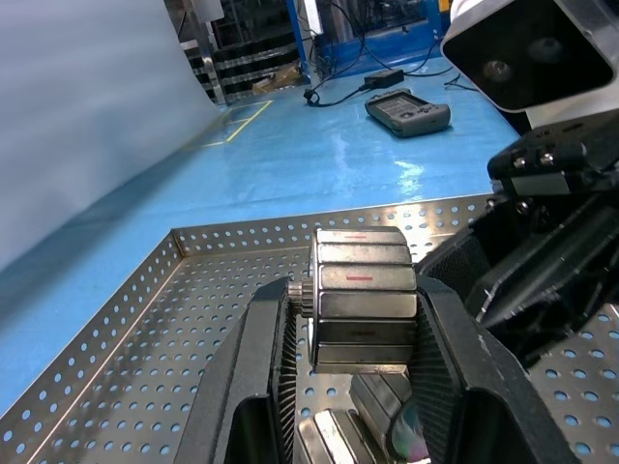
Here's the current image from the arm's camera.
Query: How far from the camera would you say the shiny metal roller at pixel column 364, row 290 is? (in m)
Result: I'd estimate 0.086 m.
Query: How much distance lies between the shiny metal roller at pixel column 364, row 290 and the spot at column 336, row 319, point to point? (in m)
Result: I get 0.009 m.
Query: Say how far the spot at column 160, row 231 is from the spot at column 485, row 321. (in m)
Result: ~0.499 m
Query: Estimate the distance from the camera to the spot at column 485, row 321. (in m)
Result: About 0.100 m.
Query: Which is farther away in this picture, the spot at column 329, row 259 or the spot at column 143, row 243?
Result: The spot at column 143, row 243 is the more distant one.
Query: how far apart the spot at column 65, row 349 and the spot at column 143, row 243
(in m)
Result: Looks like 0.240 m.
